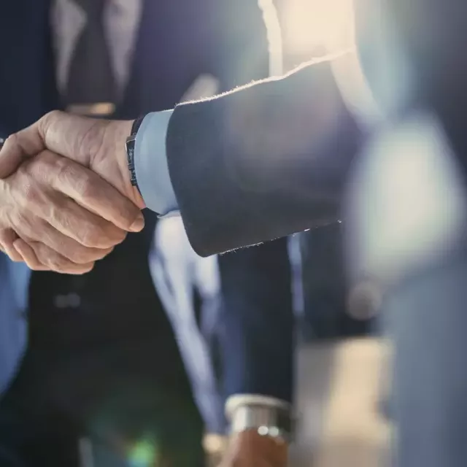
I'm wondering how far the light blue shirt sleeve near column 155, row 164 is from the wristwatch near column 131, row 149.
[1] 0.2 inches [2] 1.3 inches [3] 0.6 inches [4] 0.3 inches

2

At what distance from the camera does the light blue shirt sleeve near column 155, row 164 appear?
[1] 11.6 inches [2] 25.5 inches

2

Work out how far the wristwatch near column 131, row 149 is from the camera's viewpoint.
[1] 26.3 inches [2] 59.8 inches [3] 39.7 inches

1

